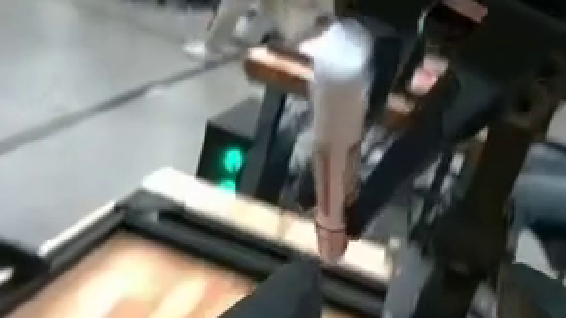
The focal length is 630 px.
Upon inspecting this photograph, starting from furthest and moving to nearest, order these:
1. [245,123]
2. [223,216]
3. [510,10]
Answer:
[245,123] → [223,216] → [510,10]

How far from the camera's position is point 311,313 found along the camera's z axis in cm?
8.8

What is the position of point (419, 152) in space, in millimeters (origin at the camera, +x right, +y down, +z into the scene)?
(39, -2, 174)

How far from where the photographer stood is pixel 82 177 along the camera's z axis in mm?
2578

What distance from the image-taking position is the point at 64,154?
2.739m

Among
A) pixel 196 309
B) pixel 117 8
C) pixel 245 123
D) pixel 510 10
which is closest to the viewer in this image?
pixel 510 10

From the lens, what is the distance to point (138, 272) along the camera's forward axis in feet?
2.154

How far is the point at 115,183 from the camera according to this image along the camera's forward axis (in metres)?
2.607

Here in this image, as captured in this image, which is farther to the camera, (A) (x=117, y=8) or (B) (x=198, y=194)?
(A) (x=117, y=8)

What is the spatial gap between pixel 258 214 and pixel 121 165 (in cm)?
204.9

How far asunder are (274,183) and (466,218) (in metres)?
1.562

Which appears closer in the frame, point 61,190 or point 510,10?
point 510,10

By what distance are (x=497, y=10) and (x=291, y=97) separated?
168.8 centimetres

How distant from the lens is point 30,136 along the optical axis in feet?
9.239

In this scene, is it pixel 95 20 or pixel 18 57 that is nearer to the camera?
pixel 18 57

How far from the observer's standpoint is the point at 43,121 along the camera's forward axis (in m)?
2.972

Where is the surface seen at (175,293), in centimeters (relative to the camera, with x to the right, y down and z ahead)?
(-10.5, 13.5, 64.0)

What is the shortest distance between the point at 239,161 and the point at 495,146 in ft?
5.526

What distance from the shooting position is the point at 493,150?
0.554 meters

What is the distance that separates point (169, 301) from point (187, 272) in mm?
58

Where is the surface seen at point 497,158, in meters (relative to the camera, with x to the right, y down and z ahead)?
(0.196, -0.001, 0.556)

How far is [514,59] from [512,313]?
3.70 inches

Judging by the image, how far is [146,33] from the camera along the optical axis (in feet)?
15.384
